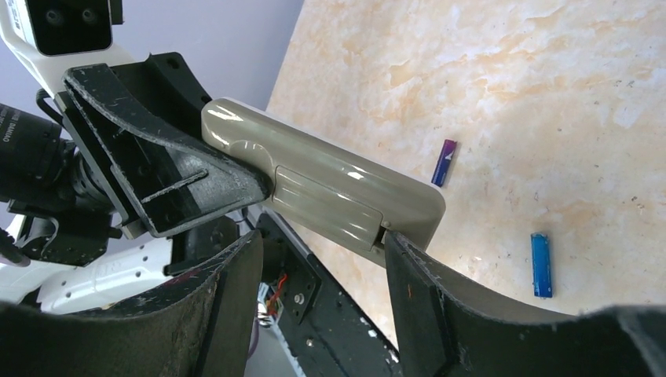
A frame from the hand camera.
Query: So how far away from us is the spot at pixel x=178, y=114 in this picture?
Result: 208 millimetres
Query: Compute the depth of the spot at pixel x=371, y=207 in camera coordinates.
Result: 150 millimetres
Query: From where this photo was taken, how far away is the spot at pixel x=583, y=200?
Result: 220 millimetres
